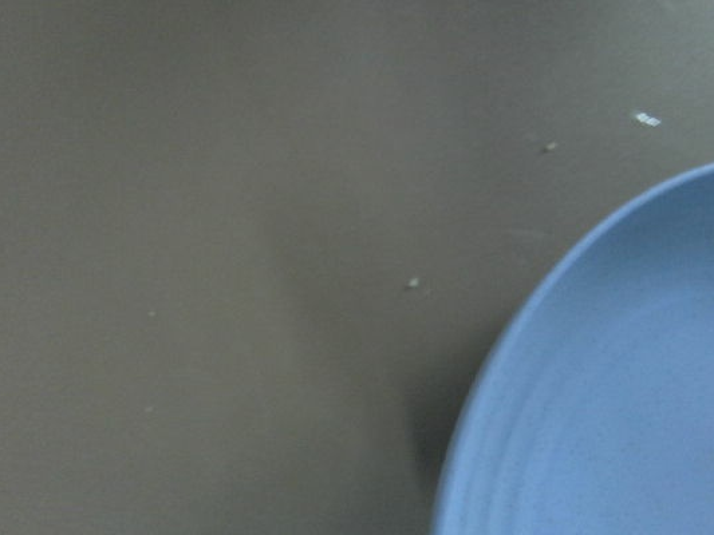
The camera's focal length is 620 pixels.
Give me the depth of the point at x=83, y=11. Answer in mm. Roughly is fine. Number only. 178
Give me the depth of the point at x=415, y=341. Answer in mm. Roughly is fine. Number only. 190
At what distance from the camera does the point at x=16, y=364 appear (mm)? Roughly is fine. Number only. 171
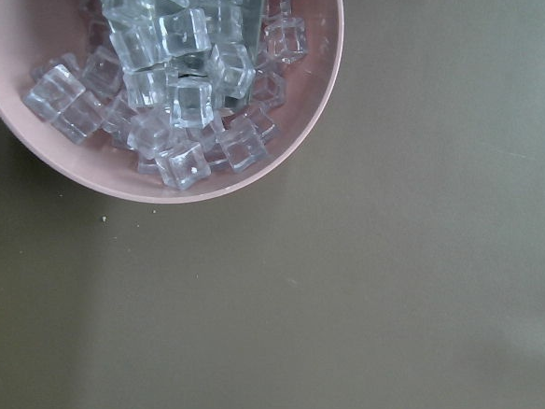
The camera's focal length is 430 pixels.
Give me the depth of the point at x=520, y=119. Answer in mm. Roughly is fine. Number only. 373
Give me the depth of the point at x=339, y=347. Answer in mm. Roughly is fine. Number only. 371
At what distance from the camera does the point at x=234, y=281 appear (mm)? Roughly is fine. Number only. 349
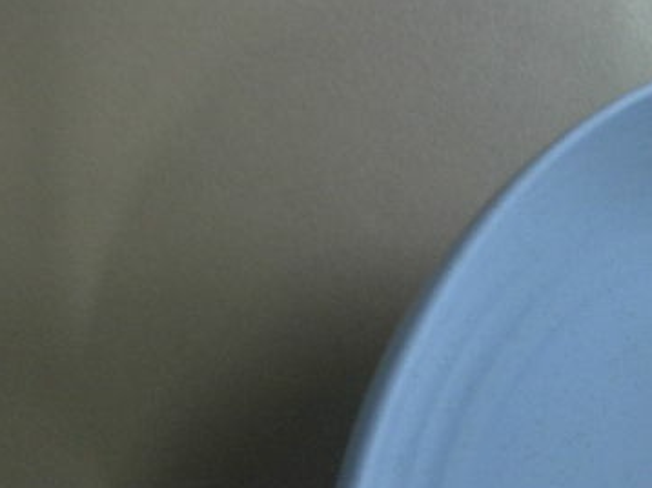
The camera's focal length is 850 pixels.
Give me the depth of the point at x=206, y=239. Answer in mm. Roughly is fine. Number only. 191
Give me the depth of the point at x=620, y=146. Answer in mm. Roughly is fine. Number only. 180
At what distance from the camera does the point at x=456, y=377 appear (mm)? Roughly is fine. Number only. 176
